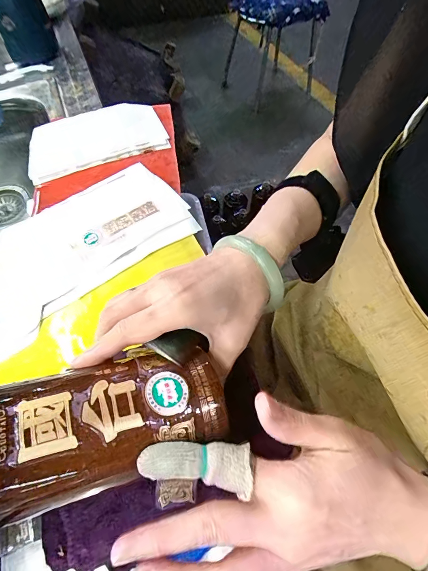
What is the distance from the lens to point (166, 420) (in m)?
0.20

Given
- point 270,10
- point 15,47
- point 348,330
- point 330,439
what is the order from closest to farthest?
point 330,439 → point 348,330 → point 15,47 → point 270,10

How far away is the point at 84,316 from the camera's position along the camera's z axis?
0.35 m

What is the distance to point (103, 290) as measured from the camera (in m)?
0.36

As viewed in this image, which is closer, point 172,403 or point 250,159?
point 172,403

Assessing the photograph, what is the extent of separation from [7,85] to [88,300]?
614 mm

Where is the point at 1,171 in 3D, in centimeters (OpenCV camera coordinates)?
(-42.9, -22.9, 60.9)

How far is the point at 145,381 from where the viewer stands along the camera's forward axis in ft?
0.67

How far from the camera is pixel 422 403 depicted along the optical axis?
19.1 centimetres

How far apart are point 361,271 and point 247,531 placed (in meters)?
0.17

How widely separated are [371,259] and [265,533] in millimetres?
169

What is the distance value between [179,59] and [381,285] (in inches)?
105.04

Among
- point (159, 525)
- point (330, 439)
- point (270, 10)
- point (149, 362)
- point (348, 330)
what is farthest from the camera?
point (270, 10)

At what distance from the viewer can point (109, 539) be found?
0.744ft

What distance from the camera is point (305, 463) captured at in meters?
0.19

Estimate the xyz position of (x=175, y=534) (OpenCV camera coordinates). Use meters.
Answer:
(-0.022, 0.134, 0.171)

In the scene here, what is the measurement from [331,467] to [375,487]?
0.03 meters

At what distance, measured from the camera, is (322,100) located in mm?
2024

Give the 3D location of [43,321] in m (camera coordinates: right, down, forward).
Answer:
(-0.192, 0.040, 0.341)

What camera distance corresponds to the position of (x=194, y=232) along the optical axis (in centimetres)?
40.8

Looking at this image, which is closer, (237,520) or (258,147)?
(237,520)

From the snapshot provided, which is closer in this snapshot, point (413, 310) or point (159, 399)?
point (413, 310)

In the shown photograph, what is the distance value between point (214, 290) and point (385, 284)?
104 millimetres
